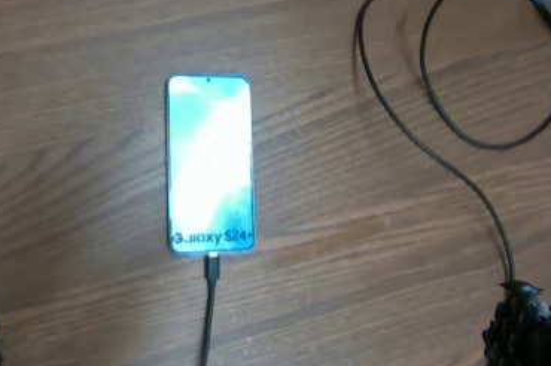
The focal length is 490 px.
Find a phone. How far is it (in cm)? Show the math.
Location: (210, 194)
Opposite edges: (207, 75), (212, 252)
Size in pixels = √((212 - 207)² + (252 - 75)²) = 177 px
Physical size ≈ 15.7 cm
Distance from the camera = focal length × physical size / size in pixels = 490 × 15.7 / 177 = 43.5 cm
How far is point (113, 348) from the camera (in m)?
0.405
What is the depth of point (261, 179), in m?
0.446
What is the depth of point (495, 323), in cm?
9.5
